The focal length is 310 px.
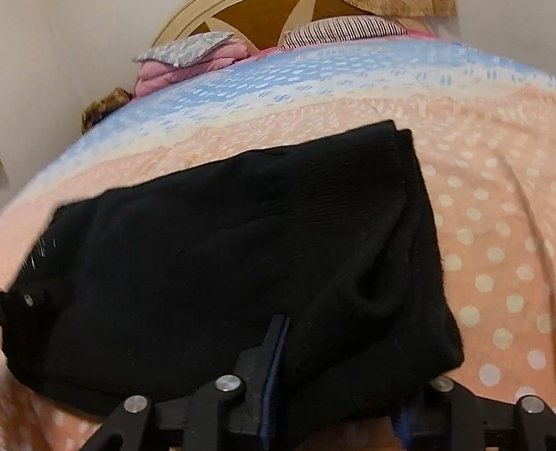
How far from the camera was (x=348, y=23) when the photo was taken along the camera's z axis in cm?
124.8

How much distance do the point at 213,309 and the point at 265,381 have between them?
0.058 meters

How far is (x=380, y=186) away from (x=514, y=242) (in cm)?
7.9

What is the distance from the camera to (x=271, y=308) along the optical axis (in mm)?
120

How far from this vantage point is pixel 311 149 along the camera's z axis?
0.148m

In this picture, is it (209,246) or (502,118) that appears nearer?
(209,246)

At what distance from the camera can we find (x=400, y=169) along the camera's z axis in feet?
0.436

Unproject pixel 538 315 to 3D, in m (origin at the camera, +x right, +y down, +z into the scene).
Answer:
(0.110, 0.038, 0.095)

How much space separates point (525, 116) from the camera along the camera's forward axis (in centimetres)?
23.7

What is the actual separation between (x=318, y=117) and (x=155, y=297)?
0.930ft

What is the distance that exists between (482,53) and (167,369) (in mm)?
932

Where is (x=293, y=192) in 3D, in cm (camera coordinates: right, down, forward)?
(0.7, -1.5, 14.5)

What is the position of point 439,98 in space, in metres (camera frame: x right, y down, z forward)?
(0.199, -0.167, 0.338)

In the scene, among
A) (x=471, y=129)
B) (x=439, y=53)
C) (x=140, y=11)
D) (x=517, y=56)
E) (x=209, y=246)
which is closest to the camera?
(x=209, y=246)

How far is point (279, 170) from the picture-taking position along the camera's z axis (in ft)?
0.495

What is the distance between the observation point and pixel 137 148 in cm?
50.7

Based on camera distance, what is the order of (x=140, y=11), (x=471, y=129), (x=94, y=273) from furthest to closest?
(x=140, y=11) → (x=471, y=129) → (x=94, y=273)

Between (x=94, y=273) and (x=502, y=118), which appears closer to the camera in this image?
(x=94, y=273)

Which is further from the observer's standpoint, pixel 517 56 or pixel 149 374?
pixel 517 56

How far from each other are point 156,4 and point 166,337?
2144 mm

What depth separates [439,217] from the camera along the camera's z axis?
0.156m

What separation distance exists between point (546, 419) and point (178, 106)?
82.6cm

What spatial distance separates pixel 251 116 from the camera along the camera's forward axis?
1.440 ft
